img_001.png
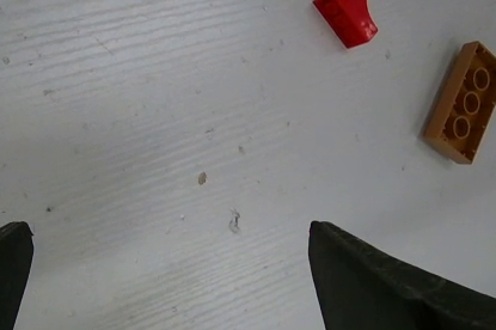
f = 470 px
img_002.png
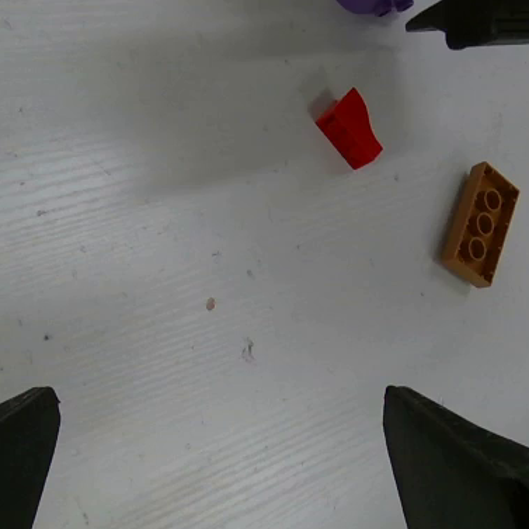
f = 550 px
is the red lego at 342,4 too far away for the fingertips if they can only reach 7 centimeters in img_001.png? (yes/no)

Yes.

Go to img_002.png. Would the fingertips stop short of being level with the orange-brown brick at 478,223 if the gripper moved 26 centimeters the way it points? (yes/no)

No.

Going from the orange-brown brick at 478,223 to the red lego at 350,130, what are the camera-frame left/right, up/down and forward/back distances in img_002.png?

Left by 8 centimeters; up by 4 centimeters; back by 4 centimeters.

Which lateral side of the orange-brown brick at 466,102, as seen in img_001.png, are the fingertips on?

Left.

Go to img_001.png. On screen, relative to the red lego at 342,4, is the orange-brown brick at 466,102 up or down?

Down.

